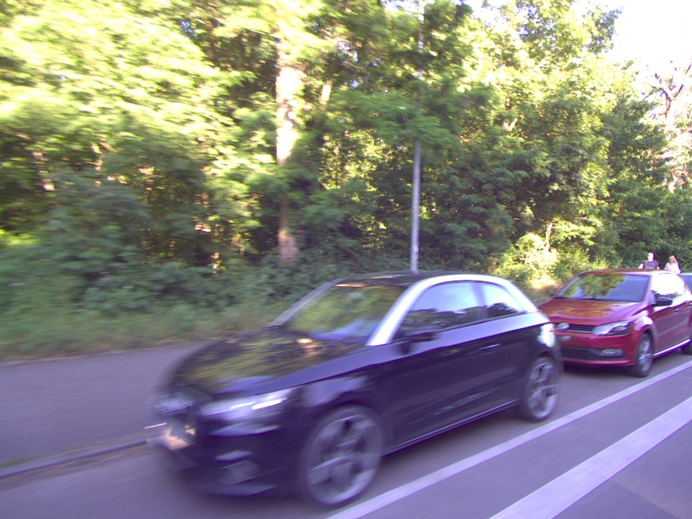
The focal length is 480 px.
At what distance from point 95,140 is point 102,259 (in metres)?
2.47

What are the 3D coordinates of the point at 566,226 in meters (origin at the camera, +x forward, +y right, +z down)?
(19.19, 9.05, -1.31)

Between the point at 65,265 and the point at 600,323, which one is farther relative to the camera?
the point at 65,265

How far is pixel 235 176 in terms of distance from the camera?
11020 millimetres

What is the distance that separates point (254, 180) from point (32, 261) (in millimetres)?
4093

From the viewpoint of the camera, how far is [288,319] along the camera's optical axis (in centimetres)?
413

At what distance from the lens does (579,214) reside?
22738 millimetres

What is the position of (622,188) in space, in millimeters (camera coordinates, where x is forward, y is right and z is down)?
(27203, 16189, -4014)

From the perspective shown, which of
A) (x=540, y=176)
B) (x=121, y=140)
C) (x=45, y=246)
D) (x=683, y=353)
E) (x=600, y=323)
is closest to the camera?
(x=600, y=323)

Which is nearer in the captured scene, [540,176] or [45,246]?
[45,246]

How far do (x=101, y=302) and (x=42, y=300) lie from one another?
1.10 metres

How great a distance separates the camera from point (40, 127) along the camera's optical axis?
8646mm

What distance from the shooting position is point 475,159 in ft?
49.2

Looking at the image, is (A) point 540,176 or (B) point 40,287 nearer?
(B) point 40,287

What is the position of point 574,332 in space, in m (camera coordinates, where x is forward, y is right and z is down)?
(6.36, 3.11, 0.95)

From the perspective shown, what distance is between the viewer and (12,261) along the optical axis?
8377mm

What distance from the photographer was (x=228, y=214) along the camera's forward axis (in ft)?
30.8

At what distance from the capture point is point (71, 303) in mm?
8113

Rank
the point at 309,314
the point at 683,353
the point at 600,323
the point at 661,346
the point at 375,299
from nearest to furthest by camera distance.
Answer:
the point at 375,299 < the point at 309,314 < the point at 600,323 < the point at 661,346 < the point at 683,353

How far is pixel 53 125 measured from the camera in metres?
8.70

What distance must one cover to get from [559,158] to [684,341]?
8.68 meters

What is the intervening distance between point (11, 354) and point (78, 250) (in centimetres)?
253

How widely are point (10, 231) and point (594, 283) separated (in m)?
11.9
